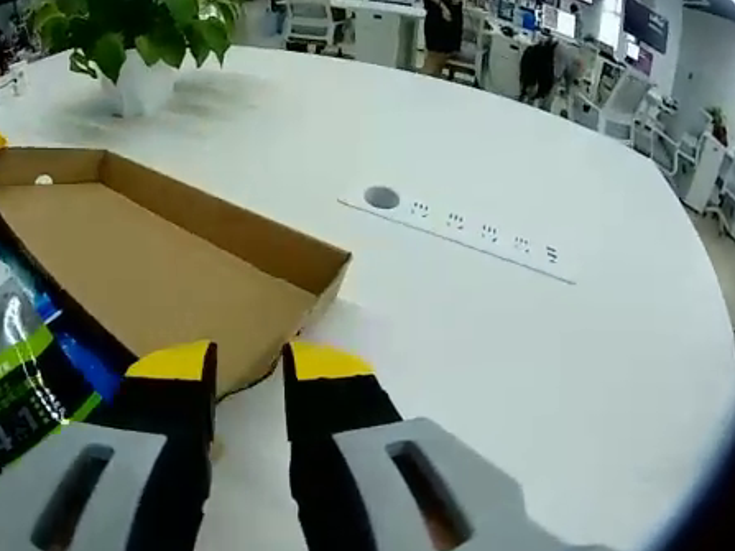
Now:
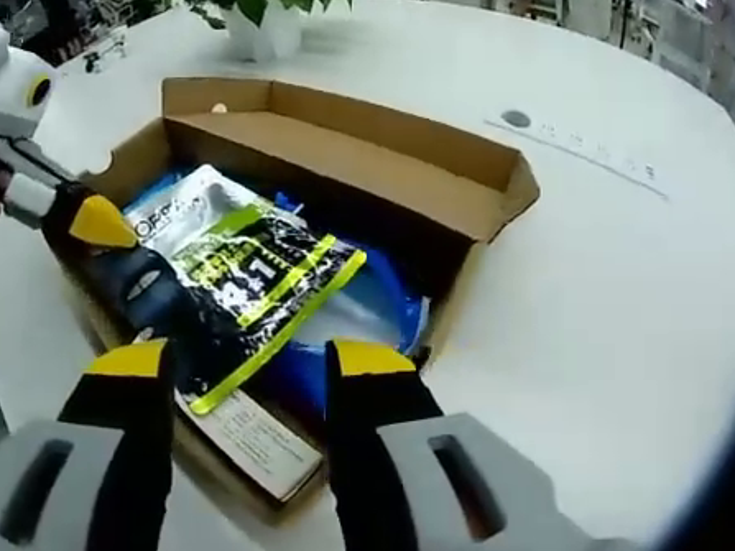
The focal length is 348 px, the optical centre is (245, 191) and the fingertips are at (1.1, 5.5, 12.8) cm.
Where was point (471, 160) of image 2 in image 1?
[289, 260]
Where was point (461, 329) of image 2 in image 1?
[234, 455]
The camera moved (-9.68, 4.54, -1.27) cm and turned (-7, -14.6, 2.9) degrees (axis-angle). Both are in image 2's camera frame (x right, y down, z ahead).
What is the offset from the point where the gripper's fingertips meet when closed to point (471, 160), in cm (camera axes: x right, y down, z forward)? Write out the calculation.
Same point in image 1: (289, 260)
Lens distortion: too large to triangulate
Estimated depth ≈ 25.7 cm
Right of the camera ≈ 19.7 cm
Down from the camera ≈ -2.7 cm
Offset = (right, down, depth) − fingertips = (19.7, -2.7, 25.7) − (1.1, 5.5, 12.8) = (18.6, -8.2, 12.9) cm
Would closing now pinch that exact spot? no
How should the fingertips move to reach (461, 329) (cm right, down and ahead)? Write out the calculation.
Same point in image 1: (234, 455)
Lens distortion: too large to triangulate
Estimated depth ≈ 18.5 cm
Right of the camera ≈ 14.3 cm
Down from the camera ≈ 9.2 cm
Offset = (right, down, depth) − fingertips = (14.3, 9.2, 18.5) − (1.1, 5.5, 12.8) = (13.2, 3.7, 5.7) cm
Would closing now pinch that exact spot? no
